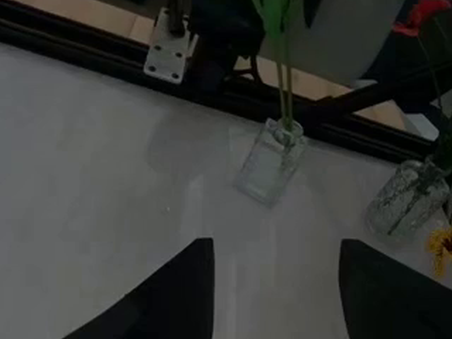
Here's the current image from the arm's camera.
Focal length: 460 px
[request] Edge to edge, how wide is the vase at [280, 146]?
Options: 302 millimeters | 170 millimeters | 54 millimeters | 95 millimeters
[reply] 54 millimeters
